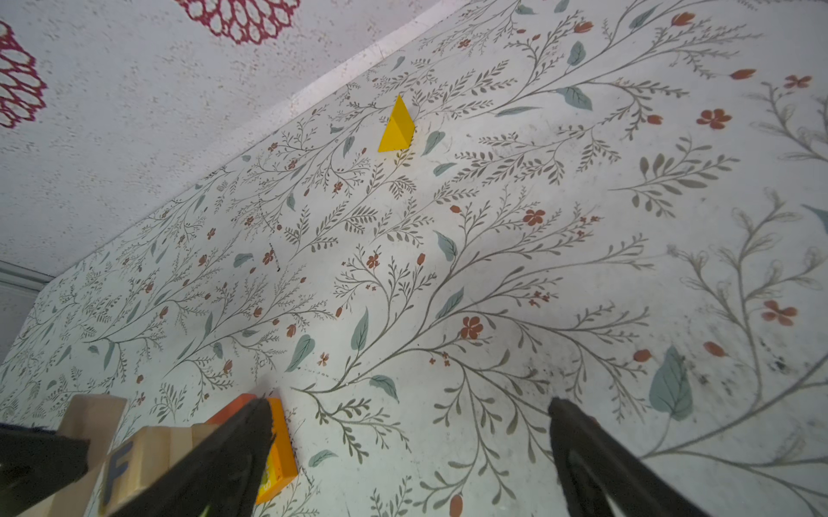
Question: The yellow painted wood block at (280, 469) right or left of gripper?
Answer: left

Question: Straight-line check: does the yellow triangular block at (398, 135) lie more than 50 cm from the fingertips?
Answer: No

Question: The yellow painted wood block at (280, 469) is the target. Does the yellow triangular block at (398, 135) need to go farther from the camera or closer to it to reach it? Answer with one word.
Answer: closer

Question: Considering only the image's vertical axis, to reach the yellow triangular block at (398, 135), which way does the yellow painted wood block at (280, 469) need to move?
Answer: up

